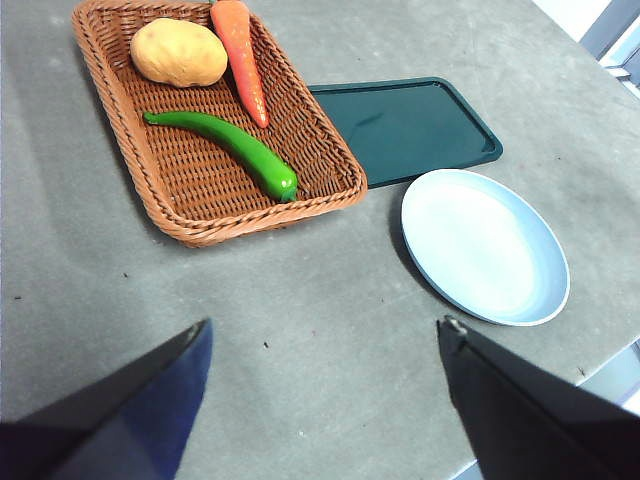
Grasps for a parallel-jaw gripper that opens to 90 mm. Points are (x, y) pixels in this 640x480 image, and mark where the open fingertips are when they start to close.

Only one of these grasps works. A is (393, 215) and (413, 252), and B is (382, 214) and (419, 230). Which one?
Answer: B

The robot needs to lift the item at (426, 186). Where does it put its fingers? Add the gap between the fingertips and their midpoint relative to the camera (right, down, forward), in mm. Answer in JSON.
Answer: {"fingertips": [[382, 231], [422, 235]], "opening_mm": 48, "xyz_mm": [80, -8, 479]}

